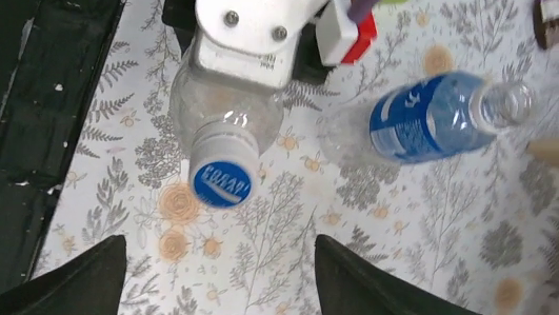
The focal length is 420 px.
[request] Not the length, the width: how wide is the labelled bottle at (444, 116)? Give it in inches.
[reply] Around 2.2 inches, I'd say.
